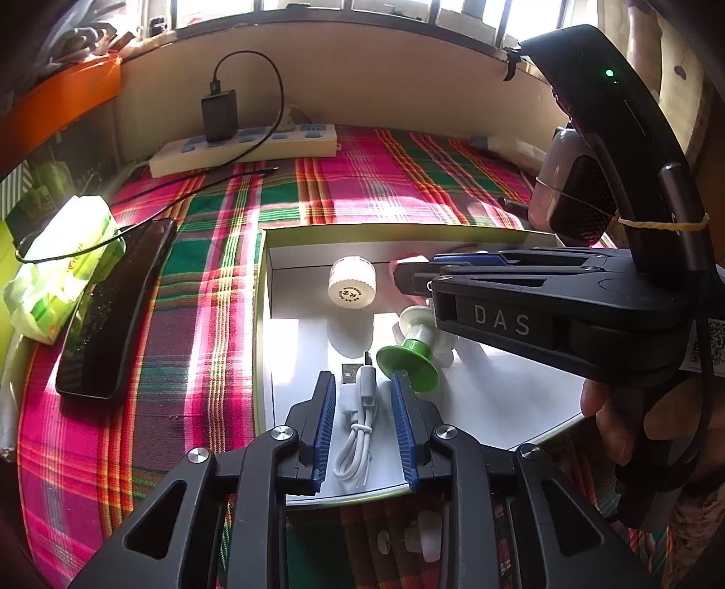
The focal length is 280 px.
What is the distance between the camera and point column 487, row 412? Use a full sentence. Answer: Point column 487, row 412 lies at roughly 139 mm from the camera.
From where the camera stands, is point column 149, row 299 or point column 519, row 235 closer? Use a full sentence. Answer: Point column 149, row 299 and point column 519, row 235 differ in depth, and the closer of them is point column 149, row 299.
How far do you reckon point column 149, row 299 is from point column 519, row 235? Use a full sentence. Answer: The direct distance between point column 149, row 299 and point column 519, row 235 works out to 290 mm.
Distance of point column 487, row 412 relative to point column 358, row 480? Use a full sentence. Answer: The direct distance between point column 358, row 480 and point column 487, row 412 works out to 81 mm.
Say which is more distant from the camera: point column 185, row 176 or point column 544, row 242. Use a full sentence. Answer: Of point column 185, row 176 and point column 544, row 242, the more remote from the camera is point column 185, row 176.
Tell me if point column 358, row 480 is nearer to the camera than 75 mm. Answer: no
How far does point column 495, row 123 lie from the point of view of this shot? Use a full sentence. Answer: From the viewpoint of this photo, point column 495, row 123 is 419 mm away.
